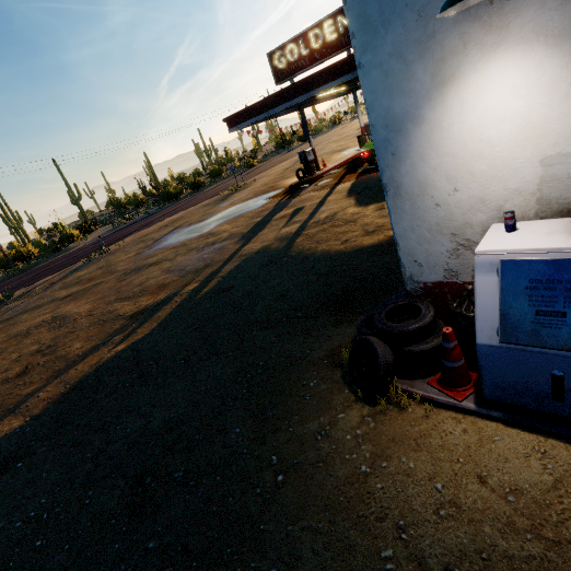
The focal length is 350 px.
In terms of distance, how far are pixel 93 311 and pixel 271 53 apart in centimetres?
1558

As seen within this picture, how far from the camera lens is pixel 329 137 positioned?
43.7m

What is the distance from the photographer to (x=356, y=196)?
44.5 feet

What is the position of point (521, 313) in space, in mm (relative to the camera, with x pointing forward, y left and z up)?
(2946, -1938, -233)

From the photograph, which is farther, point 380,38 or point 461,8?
point 380,38

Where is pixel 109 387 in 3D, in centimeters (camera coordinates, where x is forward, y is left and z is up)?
(678, 348, -202)

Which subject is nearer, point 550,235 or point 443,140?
point 550,235

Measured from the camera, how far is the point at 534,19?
2663mm

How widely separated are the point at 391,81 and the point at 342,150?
28.0 m

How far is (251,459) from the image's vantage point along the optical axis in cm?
405

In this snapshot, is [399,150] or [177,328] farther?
[177,328]

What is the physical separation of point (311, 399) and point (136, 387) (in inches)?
146

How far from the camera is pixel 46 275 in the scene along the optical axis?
70.0 ft

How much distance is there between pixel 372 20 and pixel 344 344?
3912 mm

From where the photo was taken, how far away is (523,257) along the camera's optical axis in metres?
2.89

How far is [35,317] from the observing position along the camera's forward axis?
44.6ft

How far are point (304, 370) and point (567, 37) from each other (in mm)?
4320

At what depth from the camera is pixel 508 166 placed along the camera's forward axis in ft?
10.6

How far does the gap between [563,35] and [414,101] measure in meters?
1.12

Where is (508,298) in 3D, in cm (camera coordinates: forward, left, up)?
(299, -186, -11)

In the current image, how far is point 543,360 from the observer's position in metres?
2.94

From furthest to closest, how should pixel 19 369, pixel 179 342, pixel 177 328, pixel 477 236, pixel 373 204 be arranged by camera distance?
pixel 373 204
pixel 19 369
pixel 177 328
pixel 179 342
pixel 477 236

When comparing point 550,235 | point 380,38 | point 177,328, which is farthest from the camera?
point 177,328
